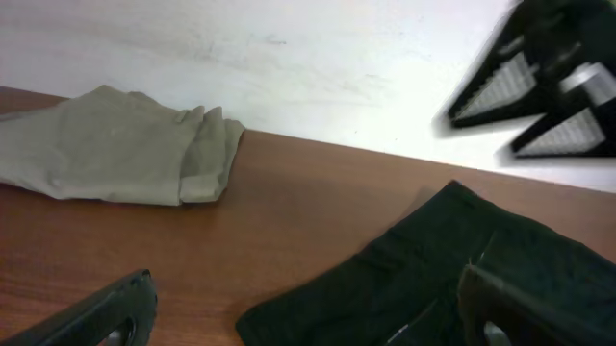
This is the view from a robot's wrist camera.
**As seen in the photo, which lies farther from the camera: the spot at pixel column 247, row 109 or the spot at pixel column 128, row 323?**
The spot at pixel column 247, row 109

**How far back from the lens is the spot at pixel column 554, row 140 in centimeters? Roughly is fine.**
23 centimeters

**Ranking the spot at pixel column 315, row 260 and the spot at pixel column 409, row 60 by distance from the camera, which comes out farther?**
The spot at pixel column 409, row 60

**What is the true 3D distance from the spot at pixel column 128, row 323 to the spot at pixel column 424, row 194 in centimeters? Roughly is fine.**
52 centimeters

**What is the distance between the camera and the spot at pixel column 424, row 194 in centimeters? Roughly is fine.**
54 centimeters

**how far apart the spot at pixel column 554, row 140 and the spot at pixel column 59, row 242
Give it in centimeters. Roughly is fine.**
44 centimeters

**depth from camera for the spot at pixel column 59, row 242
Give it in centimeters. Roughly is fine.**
30 centimeters

